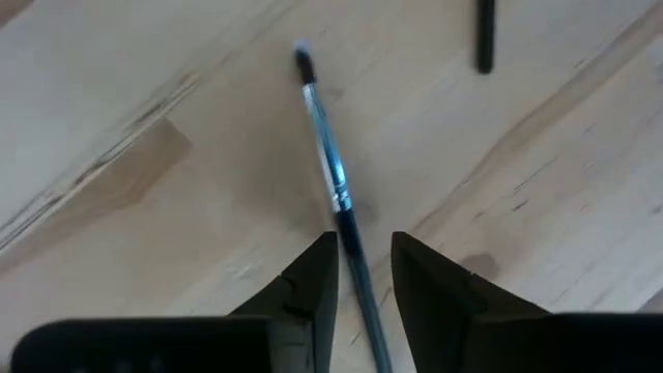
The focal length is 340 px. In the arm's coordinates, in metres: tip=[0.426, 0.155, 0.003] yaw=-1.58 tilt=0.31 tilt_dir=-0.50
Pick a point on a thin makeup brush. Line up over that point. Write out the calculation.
Thin makeup brush: at (334, 176)
Spot straight below the gripper: (366, 239)
Error right in the image ~ -0.011 m
Error up in the image ~ 0.022 m
Image right, in the arm's axes = (cos(yaw), sin(yaw)) = (cos(-1.58), sin(-1.58)) = (-0.009, -1.000)
Image up, in the arm's axes = (-sin(yaw), cos(yaw)) = (1.000, -0.009)
Move = error right * image right + error up * image up = -0.011 * (-0.009, -1.000) + 0.022 * (1.000, -0.009) = (0.022, 0.011) m
Target = tip + move = (0.426, 0.155) + (0.022, 0.011) = (0.448, 0.166) m
Length of the move = sqrt(0.022**2 + 0.011**2) = 0.025 m
Lined up before the move (within 0.02 m)? 0.025 >= 0.02, so no
